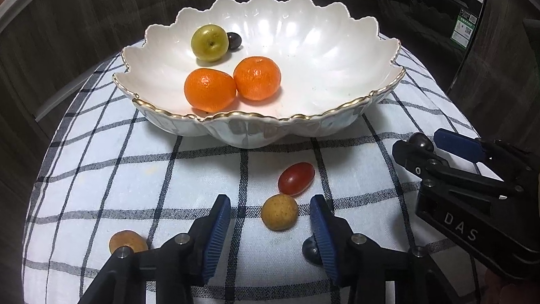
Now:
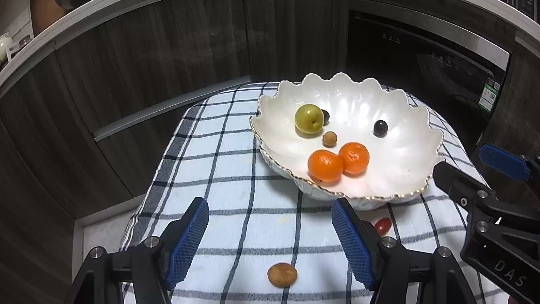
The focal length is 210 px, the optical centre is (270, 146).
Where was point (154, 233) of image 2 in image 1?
[45, 199]
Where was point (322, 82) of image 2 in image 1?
[237, 5]
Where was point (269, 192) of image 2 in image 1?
[144, 136]
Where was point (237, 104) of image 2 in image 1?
hidden
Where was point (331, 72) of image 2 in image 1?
hidden
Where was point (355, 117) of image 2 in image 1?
[279, 39]
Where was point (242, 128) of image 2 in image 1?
hidden
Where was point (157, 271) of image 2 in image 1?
on the gripper
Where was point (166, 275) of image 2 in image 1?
on the gripper
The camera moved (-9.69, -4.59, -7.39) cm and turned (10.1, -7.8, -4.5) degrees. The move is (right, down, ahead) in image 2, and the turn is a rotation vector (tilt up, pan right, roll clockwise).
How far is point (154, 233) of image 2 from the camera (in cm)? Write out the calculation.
Match in image 1: (45, 199)
Lens distortion: too large to triangulate
Depth ≈ 22.2 cm
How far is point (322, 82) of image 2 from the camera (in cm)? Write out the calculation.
Match in image 1: (237, 5)
Lens distortion: too large to triangulate
Depth ≈ 37.9 cm
